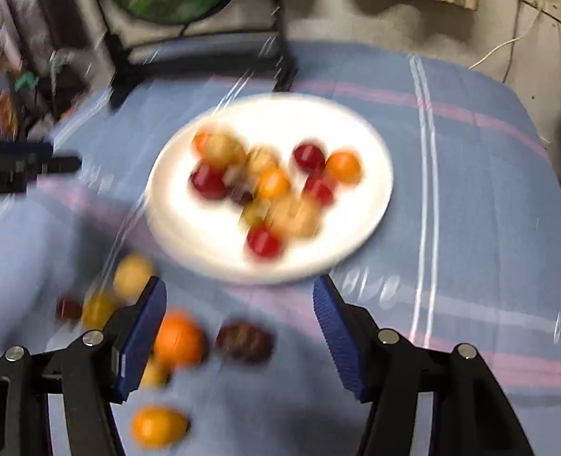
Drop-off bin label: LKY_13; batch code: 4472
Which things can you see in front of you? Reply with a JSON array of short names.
["white plate", "small round fruits", "blue striped cloth", "black gripper fingers"]
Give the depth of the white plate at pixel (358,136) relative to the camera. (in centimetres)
30.9 cm
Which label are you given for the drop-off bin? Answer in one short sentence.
The drop-off bin label is LKY_13.
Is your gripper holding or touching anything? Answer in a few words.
No, it isn't holding anything.
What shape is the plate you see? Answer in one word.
Oval
